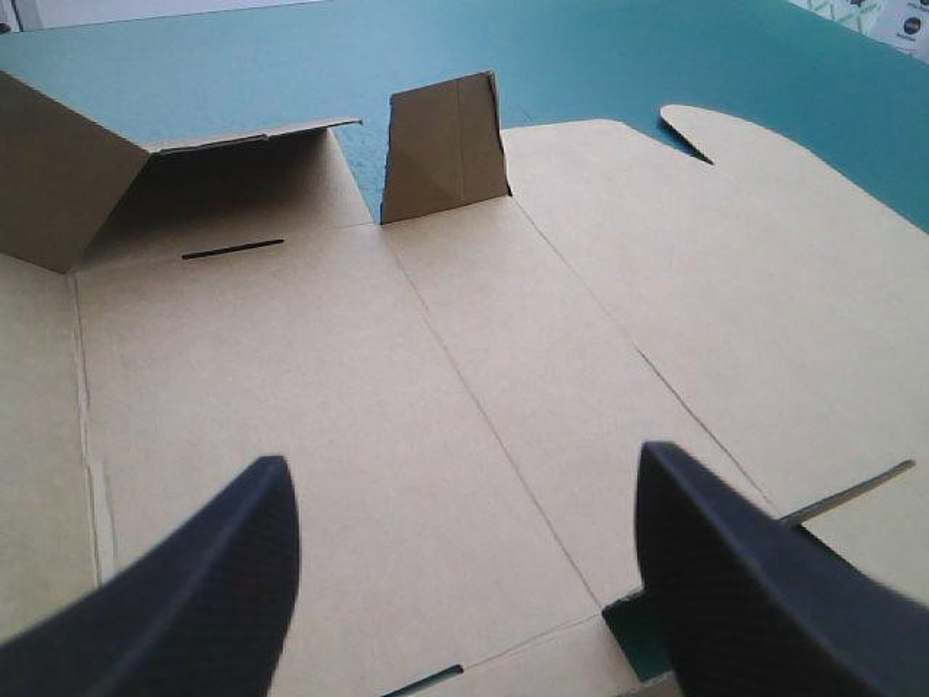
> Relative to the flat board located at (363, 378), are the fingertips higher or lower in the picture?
lower
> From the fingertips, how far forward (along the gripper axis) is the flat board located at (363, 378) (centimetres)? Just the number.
23.6
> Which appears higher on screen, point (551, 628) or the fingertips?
the fingertips
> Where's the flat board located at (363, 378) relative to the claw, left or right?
left
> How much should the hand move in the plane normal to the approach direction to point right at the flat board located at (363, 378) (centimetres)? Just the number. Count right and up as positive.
-4.9, -9.2
